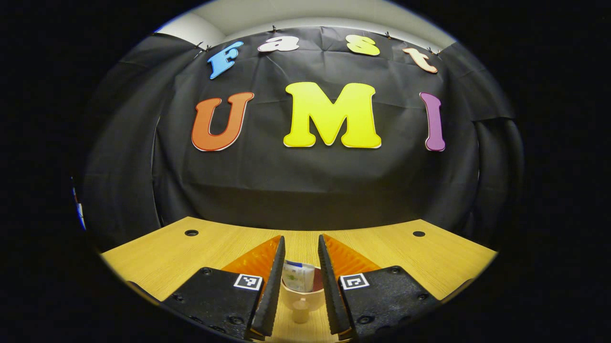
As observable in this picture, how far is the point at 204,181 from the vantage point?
0.488 m

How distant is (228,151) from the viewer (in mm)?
488

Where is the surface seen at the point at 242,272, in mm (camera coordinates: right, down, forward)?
(-40, 72, 74)

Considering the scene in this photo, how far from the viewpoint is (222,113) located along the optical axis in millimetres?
496

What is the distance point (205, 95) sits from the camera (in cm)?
49.8

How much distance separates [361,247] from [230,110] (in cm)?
69.8

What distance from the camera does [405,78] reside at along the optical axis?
0.432 m

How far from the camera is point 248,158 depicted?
1.584ft

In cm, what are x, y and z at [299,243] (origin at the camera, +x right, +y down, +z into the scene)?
(-1.4, 22.8, 40.4)

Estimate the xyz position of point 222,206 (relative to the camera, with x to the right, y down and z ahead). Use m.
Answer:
(-0.299, 0.133, 0.491)

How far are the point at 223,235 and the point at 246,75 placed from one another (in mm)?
720

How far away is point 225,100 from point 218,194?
1.418 ft

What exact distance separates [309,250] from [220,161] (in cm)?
44.1

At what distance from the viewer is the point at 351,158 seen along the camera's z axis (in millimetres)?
461

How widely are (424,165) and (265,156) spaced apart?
1.936 ft

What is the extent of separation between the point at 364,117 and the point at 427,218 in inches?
21.78

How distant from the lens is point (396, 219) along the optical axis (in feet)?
1.637

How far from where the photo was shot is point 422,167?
455 mm
